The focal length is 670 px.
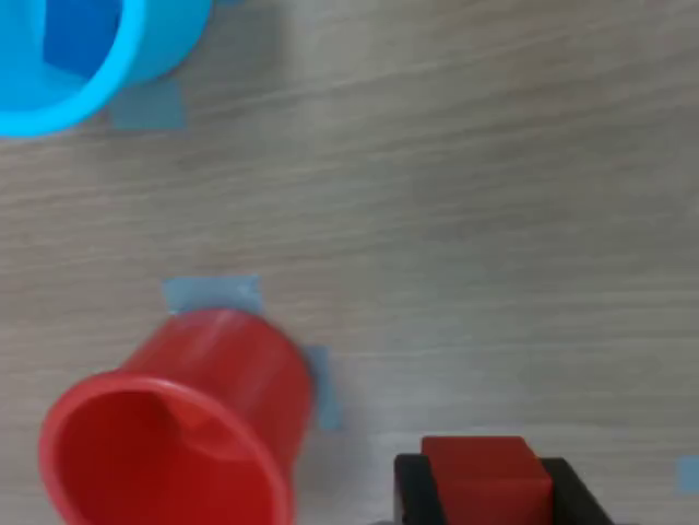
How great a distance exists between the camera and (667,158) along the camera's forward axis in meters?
0.238

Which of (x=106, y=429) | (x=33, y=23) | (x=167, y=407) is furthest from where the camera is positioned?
(x=167, y=407)

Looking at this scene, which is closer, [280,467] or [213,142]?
[280,467]

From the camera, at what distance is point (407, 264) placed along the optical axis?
0.270 m

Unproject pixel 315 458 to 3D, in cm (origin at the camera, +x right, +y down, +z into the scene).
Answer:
(-1.6, 9.1, 31.6)

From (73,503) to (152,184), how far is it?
0.128 meters

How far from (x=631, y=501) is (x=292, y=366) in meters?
0.158

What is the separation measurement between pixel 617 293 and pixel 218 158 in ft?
0.541

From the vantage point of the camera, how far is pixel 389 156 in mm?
255

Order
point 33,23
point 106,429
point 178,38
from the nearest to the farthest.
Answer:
point 178,38, point 33,23, point 106,429

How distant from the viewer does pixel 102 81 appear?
187 millimetres

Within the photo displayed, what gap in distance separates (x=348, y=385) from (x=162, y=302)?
9.1 cm

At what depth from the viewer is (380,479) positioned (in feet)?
1.026

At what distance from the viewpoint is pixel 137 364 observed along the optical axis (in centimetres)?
24.4

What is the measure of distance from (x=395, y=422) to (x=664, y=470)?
0.114 metres

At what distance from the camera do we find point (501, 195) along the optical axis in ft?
0.830

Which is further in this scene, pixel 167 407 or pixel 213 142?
pixel 167 407

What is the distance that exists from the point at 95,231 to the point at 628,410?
0.237 m

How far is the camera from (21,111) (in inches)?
7.91

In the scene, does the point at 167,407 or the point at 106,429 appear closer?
the point at 106,429

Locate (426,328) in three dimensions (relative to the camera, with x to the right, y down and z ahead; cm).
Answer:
(3.3, 2.7, 27.9)

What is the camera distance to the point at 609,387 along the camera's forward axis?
27.4 centimetres

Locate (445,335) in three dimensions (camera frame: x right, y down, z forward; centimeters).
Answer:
(4.0, 3.0, 27.9)
